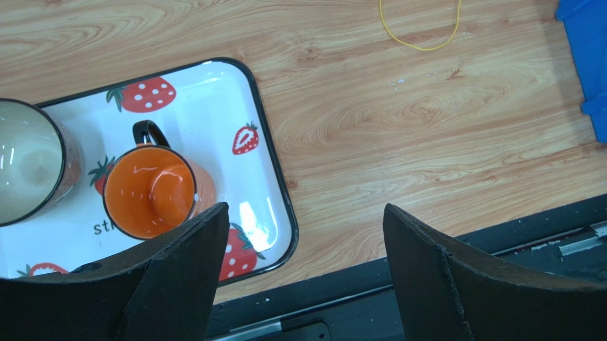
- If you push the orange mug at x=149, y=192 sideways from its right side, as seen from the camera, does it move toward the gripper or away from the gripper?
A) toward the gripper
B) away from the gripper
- B
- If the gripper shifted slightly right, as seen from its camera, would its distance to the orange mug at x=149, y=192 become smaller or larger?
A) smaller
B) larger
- B
